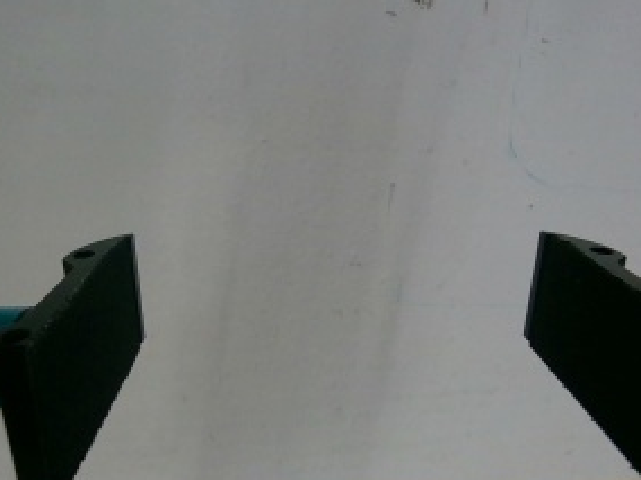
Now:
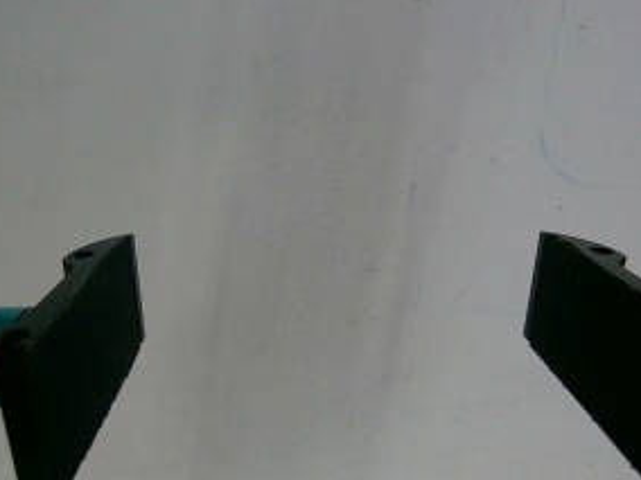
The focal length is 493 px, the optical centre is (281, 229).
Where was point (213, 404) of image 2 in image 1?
[209, 391]
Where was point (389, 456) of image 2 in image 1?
[376, 442]
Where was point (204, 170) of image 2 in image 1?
[200, 172]
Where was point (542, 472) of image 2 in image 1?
[523, 458]
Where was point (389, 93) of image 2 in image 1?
[369, 101]
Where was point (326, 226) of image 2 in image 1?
[313, 224]
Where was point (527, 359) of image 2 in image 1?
[505, 350]
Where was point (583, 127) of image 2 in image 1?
[549, 132]
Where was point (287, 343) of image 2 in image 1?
[279, 333]
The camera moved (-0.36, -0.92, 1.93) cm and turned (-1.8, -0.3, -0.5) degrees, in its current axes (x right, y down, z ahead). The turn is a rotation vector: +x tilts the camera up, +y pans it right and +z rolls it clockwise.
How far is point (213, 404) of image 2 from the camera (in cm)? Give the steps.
Same point in image 1: (209, 391)
Lens distortion: small
Without the rotation = (209, 391) rotated by (1.8, 0.3, 0.5) degrees = (211, 373)
Parallax in y = 373 − 404 = -31 px
Pixels from centre = 373 − 229 = 144 px
Depth = (focal length × move down − pixels from centre × move ahead) ÷ parallax = (493 × (-0.92) − 144 × 1.93) ÷ (-31) = (-453.56 − 277.92) ÷ (-31) = -731.48 ÷ (-31) = 23.6 cm
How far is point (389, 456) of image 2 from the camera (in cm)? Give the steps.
Same point in image 1: (376, 442)
Lens distortion: small
Without the rotation = (376, 442) rotated by (1.8, 0.3, 0.5) degrees = (376, 425)
Parallax in y = 425 − 456 = -31 px
Pixels from centre = 425 − 229 = 196 px
Depth = (focal length × move down − pixels from centre × move ahead) ÷ parallax = (493 × (-0.92) − 196 × 1.93) ÷ (-31) = (-453.56 − 378.28) ÷ (-31) = -831.84 ÷ (-31) = 26.8 cm
